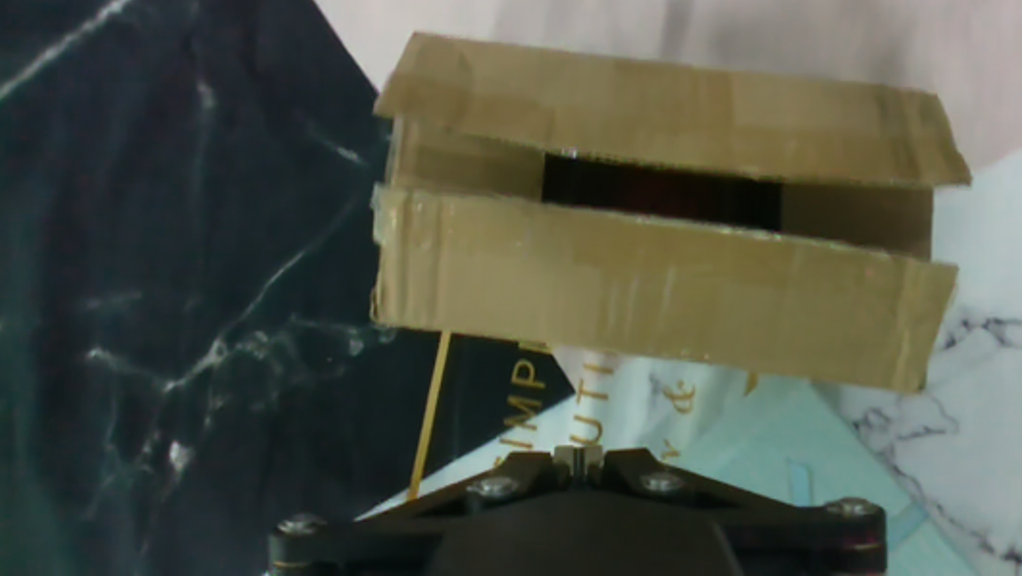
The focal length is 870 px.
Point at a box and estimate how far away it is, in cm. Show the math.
Pixel: (813, 299)
Endpoints: (387, 173), (929, 243)
Size in pixels = √((929 - 387)² + (243 - 173)²) = 547 px
Actual size ≈ 21.3 cm
Depth = focal length · actual size / size in pixels = 870 · 21.3 / 547 = 33.9 cm
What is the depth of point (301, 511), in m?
0.462
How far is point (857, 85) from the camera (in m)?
0.331
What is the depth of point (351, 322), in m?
0.467
